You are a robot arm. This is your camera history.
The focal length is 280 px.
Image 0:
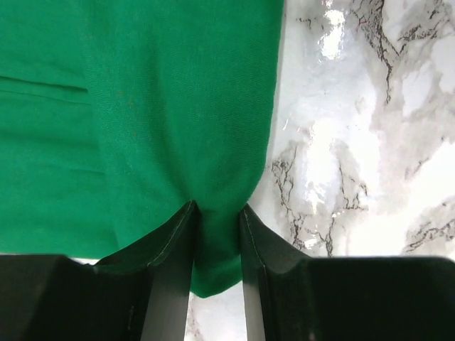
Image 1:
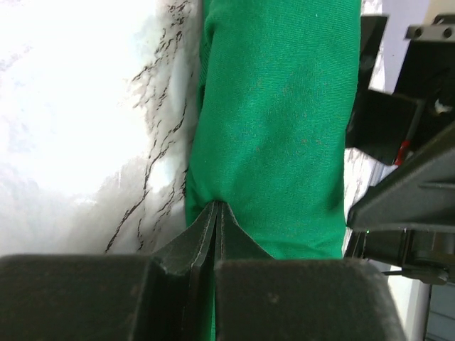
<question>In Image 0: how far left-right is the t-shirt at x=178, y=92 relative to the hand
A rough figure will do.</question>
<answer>Left by 0.02 m</answer>
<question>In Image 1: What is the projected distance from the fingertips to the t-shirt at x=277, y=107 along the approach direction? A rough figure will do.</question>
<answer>0.02 m</answer>
